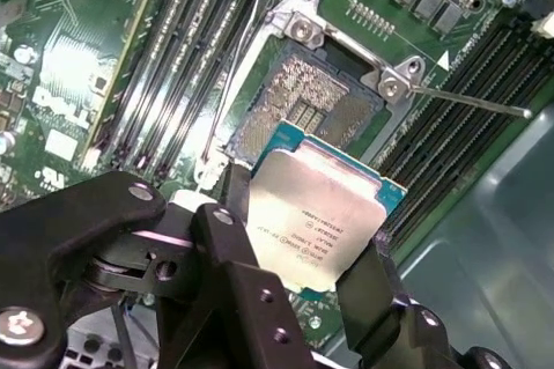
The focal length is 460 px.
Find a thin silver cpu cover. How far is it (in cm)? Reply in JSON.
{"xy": [319, 203], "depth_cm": 14.0}
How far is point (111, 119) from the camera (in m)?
0.207
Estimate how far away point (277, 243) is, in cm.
14.6
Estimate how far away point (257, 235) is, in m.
0.145
